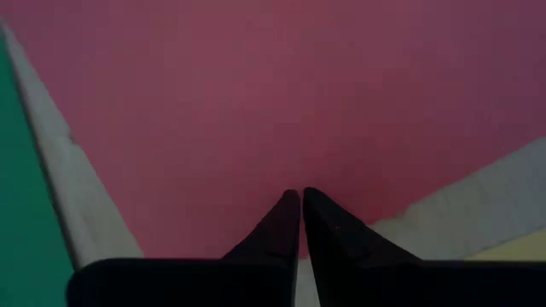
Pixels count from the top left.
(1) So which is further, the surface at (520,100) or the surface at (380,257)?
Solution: the surface at (520,100)
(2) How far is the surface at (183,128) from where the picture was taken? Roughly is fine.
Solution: 12 cm
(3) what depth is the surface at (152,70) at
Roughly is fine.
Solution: 12 cm
